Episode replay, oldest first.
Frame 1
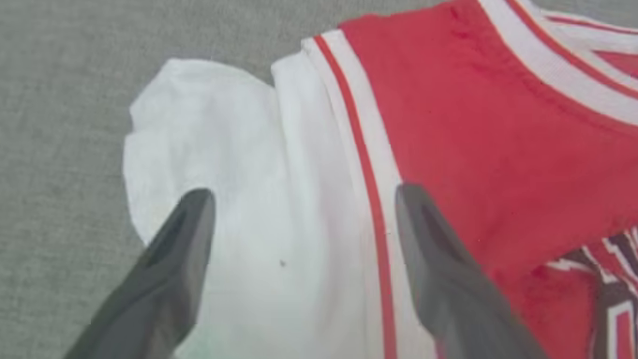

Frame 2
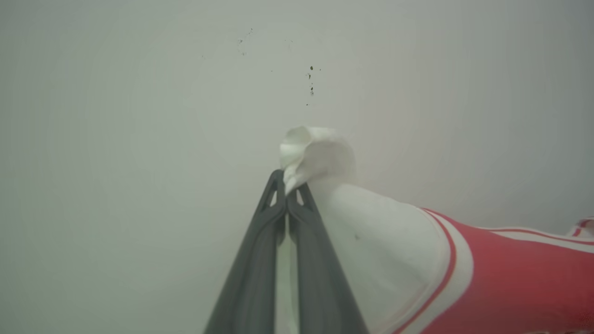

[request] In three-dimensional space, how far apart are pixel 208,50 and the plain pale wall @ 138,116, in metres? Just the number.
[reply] 0.150
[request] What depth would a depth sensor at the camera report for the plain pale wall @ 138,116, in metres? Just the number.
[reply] 0.351
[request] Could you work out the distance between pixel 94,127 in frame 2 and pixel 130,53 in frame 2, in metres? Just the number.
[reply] 0.126
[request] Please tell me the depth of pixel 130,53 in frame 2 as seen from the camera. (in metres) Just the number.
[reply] 0.328
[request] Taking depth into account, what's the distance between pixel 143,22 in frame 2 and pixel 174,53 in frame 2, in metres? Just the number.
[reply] 0.056
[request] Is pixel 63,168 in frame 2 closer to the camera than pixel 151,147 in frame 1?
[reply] no
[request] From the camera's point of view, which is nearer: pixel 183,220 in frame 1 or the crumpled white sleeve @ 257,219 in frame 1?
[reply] pixel 183,220 in frame 1
